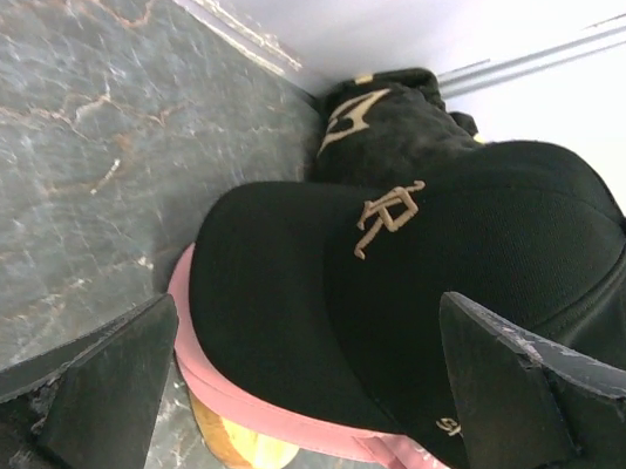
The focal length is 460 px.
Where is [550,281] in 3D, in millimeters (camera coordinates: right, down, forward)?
(95, 19, 183)

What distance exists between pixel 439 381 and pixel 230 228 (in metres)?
0.144

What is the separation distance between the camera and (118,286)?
0.253 m

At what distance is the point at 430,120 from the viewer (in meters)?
0.533

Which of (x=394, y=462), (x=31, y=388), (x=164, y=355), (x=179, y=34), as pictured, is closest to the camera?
(x=31, y=388)

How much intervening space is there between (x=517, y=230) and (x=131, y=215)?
8.32 inches

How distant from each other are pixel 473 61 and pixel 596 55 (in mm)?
164

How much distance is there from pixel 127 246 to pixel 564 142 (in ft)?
2.042

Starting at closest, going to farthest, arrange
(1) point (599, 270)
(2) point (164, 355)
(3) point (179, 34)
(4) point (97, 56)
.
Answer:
(2) point (164, 355)
(1) point (599, 270)
(4) point (97, 56)
(3) point (179, 34)

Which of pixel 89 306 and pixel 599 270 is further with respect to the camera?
pixel 89 306

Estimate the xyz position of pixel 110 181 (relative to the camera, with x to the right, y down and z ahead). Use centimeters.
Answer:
(-11.7, -3.1, 26.3)

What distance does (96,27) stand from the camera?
0.277 m

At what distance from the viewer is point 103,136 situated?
0.870 ft

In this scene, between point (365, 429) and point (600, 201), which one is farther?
point (365, 429)

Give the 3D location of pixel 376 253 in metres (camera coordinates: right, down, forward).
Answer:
(0.032, 0.010, 0.229)

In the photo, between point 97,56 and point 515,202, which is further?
point 97,56

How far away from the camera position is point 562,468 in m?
0.075

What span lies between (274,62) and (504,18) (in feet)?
0.910

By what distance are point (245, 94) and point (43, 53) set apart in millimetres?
226

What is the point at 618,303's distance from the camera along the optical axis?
0.600 ft

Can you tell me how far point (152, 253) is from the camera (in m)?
0.283

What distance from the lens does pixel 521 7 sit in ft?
1.712

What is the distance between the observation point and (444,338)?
14.0 cm
